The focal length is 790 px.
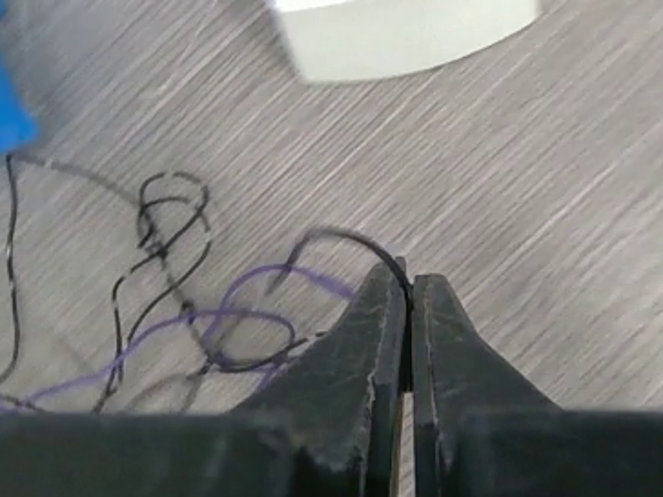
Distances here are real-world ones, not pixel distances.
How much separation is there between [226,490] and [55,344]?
0.298 metres

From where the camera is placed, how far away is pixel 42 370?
31.4 cm

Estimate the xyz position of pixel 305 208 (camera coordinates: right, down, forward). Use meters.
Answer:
(-0.009, -0.015, 0.297)

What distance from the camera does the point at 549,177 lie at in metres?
0.281

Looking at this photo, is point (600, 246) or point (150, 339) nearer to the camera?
point (600, 246)

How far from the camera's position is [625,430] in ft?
0.111

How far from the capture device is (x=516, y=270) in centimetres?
28.3

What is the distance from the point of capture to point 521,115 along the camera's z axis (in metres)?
0.283

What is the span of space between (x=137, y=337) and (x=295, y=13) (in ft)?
0.461

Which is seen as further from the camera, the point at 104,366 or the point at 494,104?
the point at 104,366

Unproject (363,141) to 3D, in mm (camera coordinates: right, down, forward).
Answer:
(13, -40, 294)

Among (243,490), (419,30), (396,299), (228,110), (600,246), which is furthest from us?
(228,110)

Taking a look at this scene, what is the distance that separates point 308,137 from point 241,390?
0.097 meters

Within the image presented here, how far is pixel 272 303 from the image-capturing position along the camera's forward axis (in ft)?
0.980

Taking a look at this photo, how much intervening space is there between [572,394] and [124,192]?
18.3 cm

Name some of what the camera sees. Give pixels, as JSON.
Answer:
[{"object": "dark strand", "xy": [372, 248]}]

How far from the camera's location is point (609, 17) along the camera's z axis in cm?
27.7

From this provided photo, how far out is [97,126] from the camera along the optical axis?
31.2 cm
